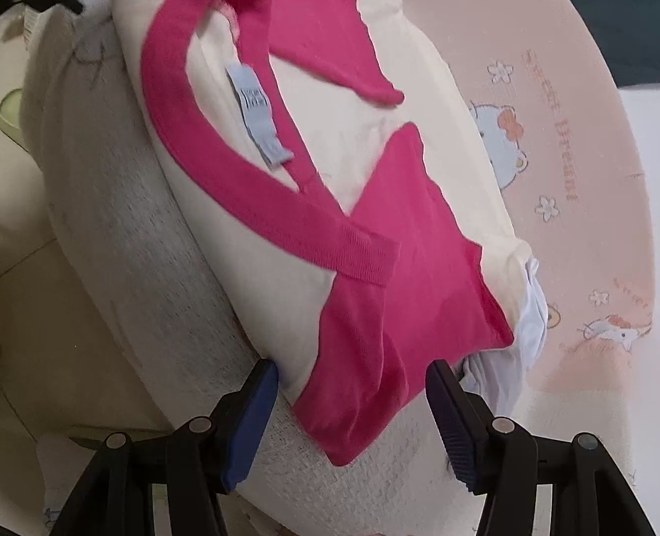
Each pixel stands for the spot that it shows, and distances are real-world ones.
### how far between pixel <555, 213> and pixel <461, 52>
Approximately 0.384 m

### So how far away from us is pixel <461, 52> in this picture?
Approximately 0.462 m

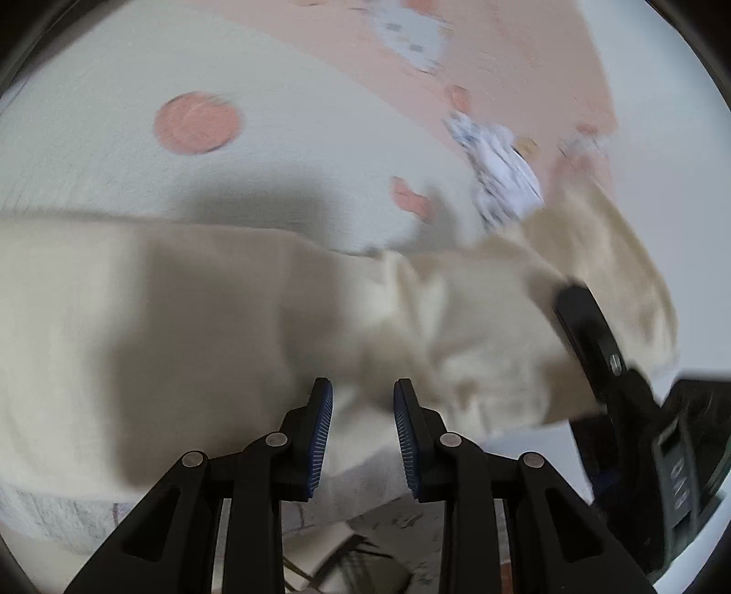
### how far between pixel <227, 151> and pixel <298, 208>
Approximately 0.059 m

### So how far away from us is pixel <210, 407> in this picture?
Approximately 0.097 m

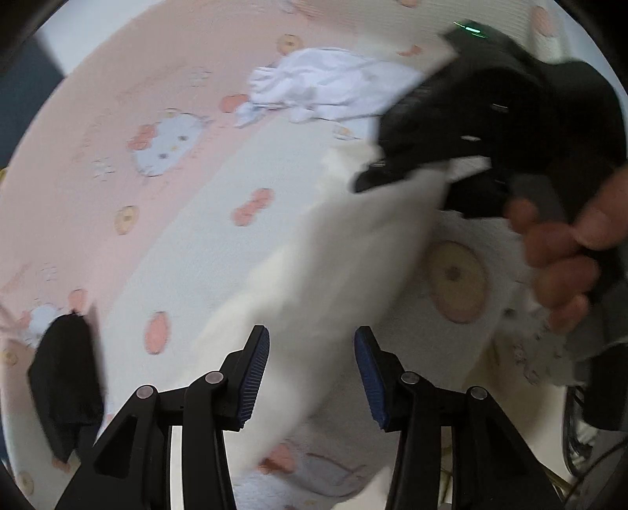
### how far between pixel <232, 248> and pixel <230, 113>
Approximately 0.300 m

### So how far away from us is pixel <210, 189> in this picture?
Approximately 0.295 m

